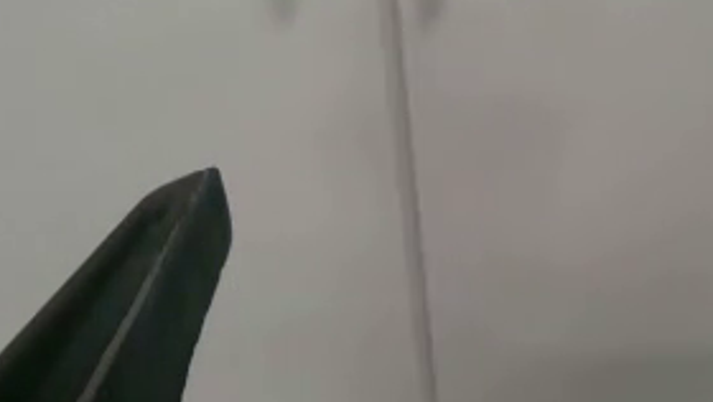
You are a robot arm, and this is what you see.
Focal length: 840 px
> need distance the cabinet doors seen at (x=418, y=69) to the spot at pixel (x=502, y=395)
Close to 29.7 centimetres.
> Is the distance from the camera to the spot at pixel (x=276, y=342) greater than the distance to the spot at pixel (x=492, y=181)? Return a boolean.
true
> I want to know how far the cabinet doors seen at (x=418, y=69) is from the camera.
45.9 centimetres from the camera.
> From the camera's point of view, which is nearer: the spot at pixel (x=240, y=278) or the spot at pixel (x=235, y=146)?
Going with the spot at pixel (x=235, y=146).
